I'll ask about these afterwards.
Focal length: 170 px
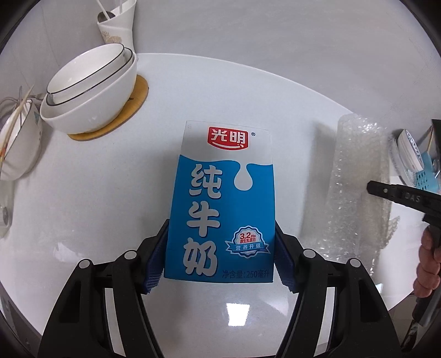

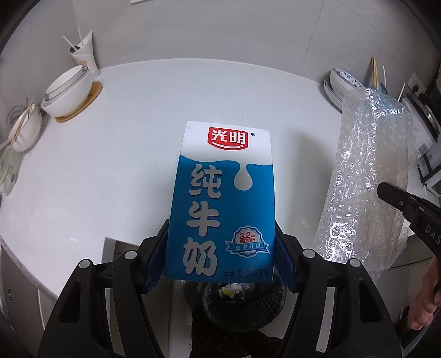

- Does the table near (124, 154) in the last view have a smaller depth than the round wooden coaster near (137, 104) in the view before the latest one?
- Yes.
